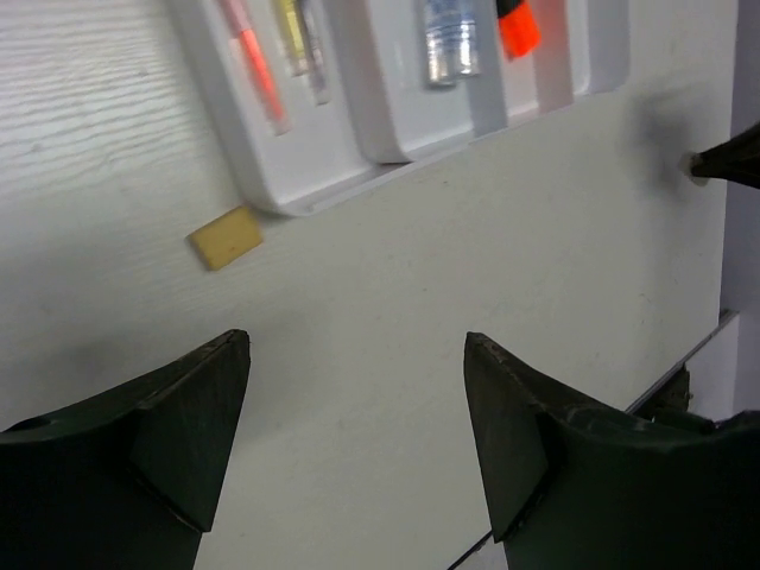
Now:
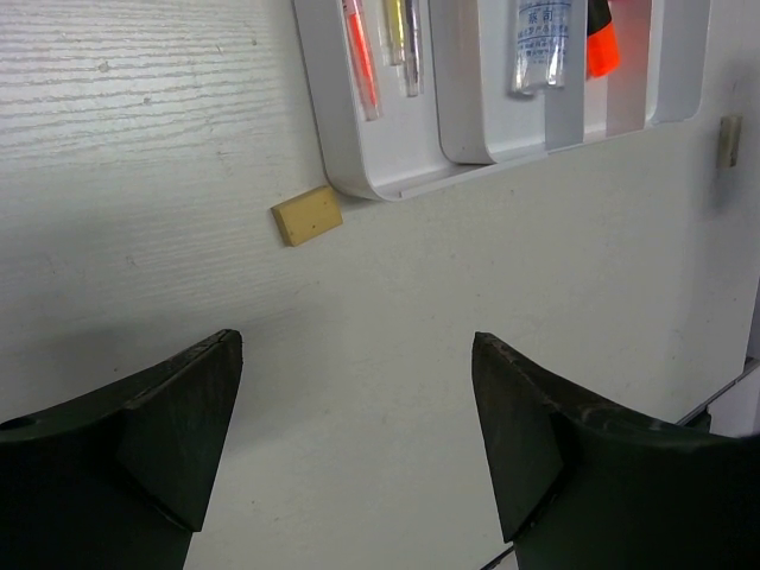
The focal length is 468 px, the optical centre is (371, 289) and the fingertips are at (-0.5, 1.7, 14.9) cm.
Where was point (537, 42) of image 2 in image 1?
[443, 32]
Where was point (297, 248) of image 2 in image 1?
[220, 272]
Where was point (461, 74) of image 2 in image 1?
[365, 76]
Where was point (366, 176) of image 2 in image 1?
[270, 195]
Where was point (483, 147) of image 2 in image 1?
[397, 147]
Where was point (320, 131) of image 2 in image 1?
[227, 152]
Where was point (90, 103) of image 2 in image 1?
out of view
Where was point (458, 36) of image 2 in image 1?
[356, 38]
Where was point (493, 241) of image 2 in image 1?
[432, 235]
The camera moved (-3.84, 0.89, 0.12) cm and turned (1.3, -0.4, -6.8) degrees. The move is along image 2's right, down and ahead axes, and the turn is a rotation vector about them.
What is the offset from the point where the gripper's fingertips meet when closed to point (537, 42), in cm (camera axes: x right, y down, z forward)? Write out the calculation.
Same point in image 1: (443, 32)
Lens distortion: small
Without the rotation = (443, 32) rotated by (-1.3, 0.4, 6.8) degrees = (474, 56)
Shift in x = 474 - 537 = -63 px
Pixels from centre = 474 - 371 = 103 px
Depth = (focal length · move right - pixels from centre · move ahead) / shift = (468 · (-3.84) - 103 · 0.12) / (-63) = (-1797.12 - 12.36) / (-63) = -1809.48 / (-63) = 28.7 cm
Right of the camera ≈ 10.3 cm
Down from the camera ≈ -15.4 cm
Offset = (right, down, depth) - fingertips = (10.3, -15.4, 28.7) - (-0.5, 1.7, 14.9) = (10.8, -17.1, 13.8) cm
Between the fingers? no
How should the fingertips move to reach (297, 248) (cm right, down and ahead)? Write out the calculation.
Same point in image 1: (220, 272)
Lens distortion: small
Without the rotation = (220, 272) rotated by (-1.3, 0.4, 6.8) degrees = (226, 265)
Shift in x = 226 - 297 = -71 px
Pixels from centre = 226 - 371 = -145 px
Depth = (focal length · move right - pixels from centre · move ahead) / shift = (468 · (-3.84) - (-145) · 0.12) / (-71) = (-1797.12 - (-17.4)) / (-71) = -1779.72 / (-71) = 25.1 cm
Right of the camera = (x - centre x) · depth / focal length = (297 - 371) · 25.1 / 468 = -4.0 cm
Down from the camera = (y - centre y) · depth / focal length = (248 - 289) · 25.1 / 468 = -2.2 cm
Offset = (right, down, depth) - fingertips = (-4.0, -2.2, 25.1) - (-0.5, 1.7, 14.9) = (-3.5, -3.9, 10.2) cm
Between the fingers? no
